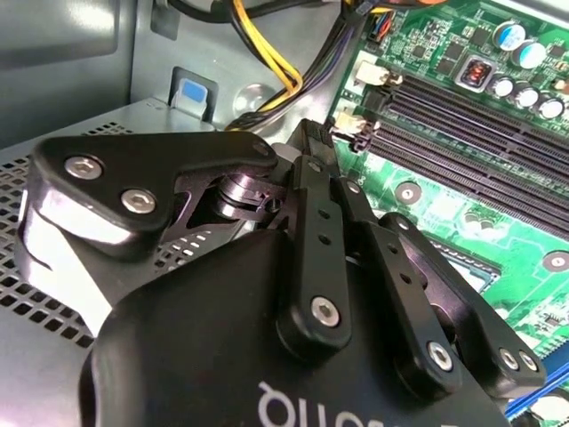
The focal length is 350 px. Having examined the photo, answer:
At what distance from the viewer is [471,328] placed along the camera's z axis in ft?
0.326

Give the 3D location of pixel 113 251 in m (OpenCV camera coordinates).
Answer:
(-0.034, 0.008, 0.070)

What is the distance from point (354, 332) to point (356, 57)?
0.115 m

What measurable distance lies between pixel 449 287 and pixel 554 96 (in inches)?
3.35

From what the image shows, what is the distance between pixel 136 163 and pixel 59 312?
41mm

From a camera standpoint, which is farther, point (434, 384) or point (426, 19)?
point (426, 19)

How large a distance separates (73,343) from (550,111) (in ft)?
0.539

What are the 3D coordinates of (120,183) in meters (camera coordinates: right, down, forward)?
(-0.034, -0.006, 0.074)

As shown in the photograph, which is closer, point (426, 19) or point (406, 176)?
point (426, 19)

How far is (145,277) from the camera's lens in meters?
0.072

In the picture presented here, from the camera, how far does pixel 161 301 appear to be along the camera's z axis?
61 millimetres

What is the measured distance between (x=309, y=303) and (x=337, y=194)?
2.74 inches

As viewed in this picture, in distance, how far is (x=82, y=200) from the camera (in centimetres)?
6.6

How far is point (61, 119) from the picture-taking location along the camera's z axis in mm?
179

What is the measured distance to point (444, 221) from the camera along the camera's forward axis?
6.66 inches

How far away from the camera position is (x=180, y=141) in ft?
0.317

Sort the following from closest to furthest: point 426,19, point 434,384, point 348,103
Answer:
1. point 434,384
2. point 426,19
3. point 348,103

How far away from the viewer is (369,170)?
16.8 centimetres

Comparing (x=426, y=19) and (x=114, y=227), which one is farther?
(x=426, y=19)

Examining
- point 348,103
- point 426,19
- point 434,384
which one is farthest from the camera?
point 348,103

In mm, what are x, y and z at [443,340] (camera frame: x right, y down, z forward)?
(36, 29, 78)

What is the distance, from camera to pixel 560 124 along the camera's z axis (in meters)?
0.136

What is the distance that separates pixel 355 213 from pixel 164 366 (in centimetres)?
8.2
